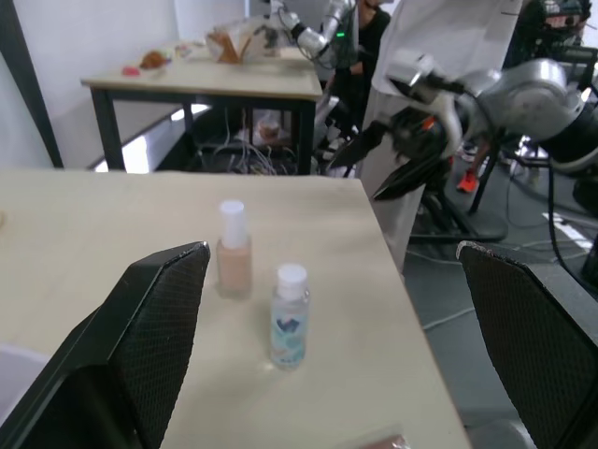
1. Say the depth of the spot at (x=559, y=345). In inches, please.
2.6
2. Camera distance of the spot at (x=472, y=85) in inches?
14.1
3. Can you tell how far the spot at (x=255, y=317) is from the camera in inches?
14.6
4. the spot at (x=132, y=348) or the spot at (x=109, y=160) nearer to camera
spot at (x=132, y=348)
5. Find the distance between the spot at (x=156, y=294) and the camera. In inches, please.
2.7
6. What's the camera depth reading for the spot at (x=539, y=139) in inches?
14.4
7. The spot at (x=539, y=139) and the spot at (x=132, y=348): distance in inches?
16.4
